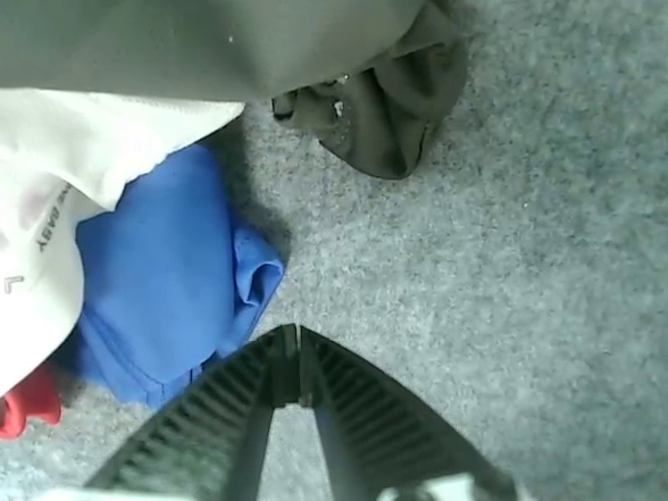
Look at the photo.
From this vantage point, how far off is the point at 640,7?
6.5 inches

Need the closer of the point at 80,260 and the point at 569,160 to the camera.
the point at 80,260

Please identify which of the point at 349,158 and the point at 510,433 is nearest the camera.
the point at 349,158

